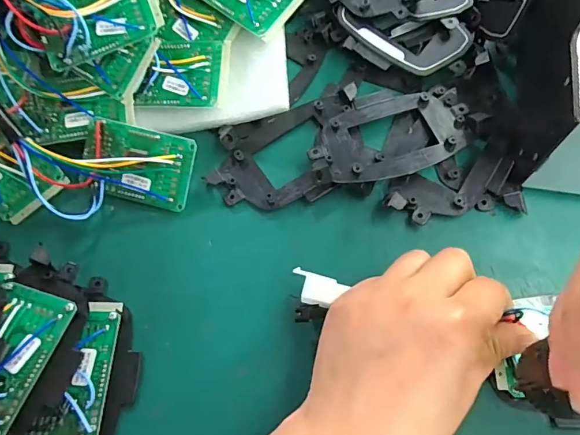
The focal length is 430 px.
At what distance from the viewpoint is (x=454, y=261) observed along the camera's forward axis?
0.22 m

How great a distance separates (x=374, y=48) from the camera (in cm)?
31.2

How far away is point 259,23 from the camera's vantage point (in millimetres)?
307

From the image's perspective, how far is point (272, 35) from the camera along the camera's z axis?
30.5 cm

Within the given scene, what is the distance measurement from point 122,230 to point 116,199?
0.02 meters

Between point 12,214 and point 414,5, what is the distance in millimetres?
319

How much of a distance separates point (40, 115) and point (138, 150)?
78mm

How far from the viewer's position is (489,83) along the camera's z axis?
306mm

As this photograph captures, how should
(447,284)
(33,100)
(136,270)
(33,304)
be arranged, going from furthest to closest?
(33,100)
(136,270)
(33,304)
(447,284)

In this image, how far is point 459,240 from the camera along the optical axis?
261 mm

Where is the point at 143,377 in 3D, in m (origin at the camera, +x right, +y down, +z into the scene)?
(-0.085, 0.094, 0.257)

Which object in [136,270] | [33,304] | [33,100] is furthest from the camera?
[33,100]

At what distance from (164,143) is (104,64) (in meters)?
0.07

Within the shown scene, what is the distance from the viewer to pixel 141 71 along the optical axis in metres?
0.30

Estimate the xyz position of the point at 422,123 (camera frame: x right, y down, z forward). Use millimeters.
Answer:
(94, -67, 298)

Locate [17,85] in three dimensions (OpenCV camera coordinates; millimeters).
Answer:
(-189, -92, 309)

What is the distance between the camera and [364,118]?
11.83 inches

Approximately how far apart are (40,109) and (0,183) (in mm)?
58

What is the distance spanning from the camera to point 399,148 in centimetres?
29.3

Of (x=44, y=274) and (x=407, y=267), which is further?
(x=44, y=274)

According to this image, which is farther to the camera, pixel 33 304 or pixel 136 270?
pixel 136 270

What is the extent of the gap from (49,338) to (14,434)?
4.9cm

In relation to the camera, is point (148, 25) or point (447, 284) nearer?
point (447, 284)
